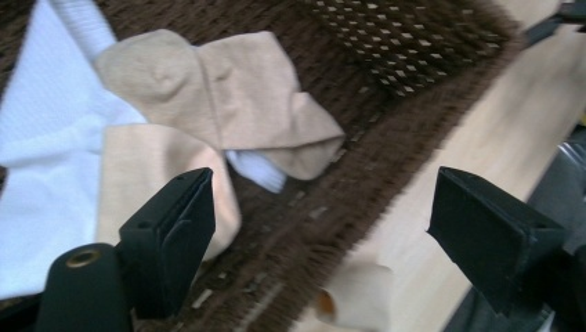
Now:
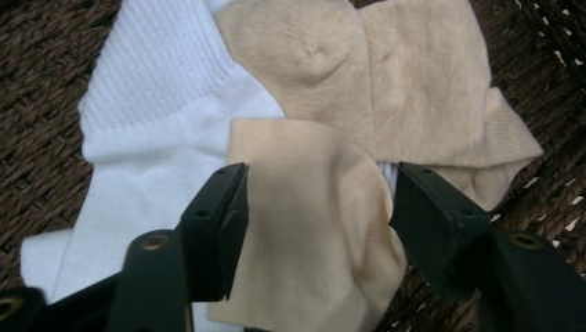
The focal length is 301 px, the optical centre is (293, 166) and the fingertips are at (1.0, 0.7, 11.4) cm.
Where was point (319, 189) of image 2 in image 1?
[160, 166]
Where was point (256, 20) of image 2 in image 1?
[118, 61]
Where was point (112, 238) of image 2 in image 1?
[24, 219]
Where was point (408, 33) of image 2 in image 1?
[237, 61]
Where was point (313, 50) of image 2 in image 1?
[159, 78]
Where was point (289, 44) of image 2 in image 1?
[142, 75]
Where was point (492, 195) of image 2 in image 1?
[312, 166]
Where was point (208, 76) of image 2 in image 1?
[89, 100]
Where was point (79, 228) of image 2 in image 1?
out of view
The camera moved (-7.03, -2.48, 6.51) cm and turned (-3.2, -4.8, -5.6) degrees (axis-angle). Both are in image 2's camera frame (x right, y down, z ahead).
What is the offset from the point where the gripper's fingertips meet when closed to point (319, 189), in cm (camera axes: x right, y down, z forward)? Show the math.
Same point in image 1: (160, 166)
Lens distortion: small
Corrected for the turn = (160, 166) rotated by (3.2, 4.8, 5.6) degrees = (190, 138)
Disparity in x = 190 − 319 = -129 px
Pixels from centre = 190 − 293 = -103 px
Depth = (focal length × move right − pixels from centre × move ahead) ÷ disparity = (301 × (-7.03) − (-103) × 6.51) ÷ (-129) = (-2116.03 − (-670.53)) ÷ (-129) = -1445.5 ÷ (-129) = 11.2 cm
Right of the camera = (x − centre x) × depth ÷ focal length = (319 − 293) × 11.2 ÷ 301 = 1.0 cm
Down from the camera = (y − centre y) × depth ÷ focal length = (189 − 166) × 11.2 ÷ 301 = 0.9 cm
Offset = (right, down, depth) − fingertips = (1.0, 0.9, 11.2) − (1.0, 0.7, 11.4) = (0.0, 0.2, -0.2) cm
If I closed now, would that point be between the fingertips? yes
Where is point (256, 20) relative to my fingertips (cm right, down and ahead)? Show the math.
Same point in image 1: (118, 61)
Lens distortion: small
Corrected for the turn = (118, 61) rotated by (3.2, 4.8, 5.6) degrees = (158, 32)
Disparity in x = 158 − 256 = -98 px
Pixels from centre = 158 − 293 = -135 px
Depth = (focal length × move right − pixels from centre × move ahead) ÷ disparity = (301 × (-7.03) − (-135) × 6.51) ÷ (-98) = (-2116.03 − (-878.85)) ÷ (-98) = -1237.18 ÷ (-98) = 12.6 cm
Right of the camera = (x − centre x) × depth ÷ focal length = (256 − 293) × 12.6 ÷ 301 = -1.5 cm
Down from the camera = (y − centre y) × depth ÷ focal length = (20 − 166) × 12.6 ÷ 301 = -6.1 cm
Offset = (right, down, depth) − fingertips = (-1.5, -6.1, 12.6) − (1.0, 0.7, 11.4) = (-2.5, -6.8, 1.2) cm
If I closed now, would that point be between the fingertips? no
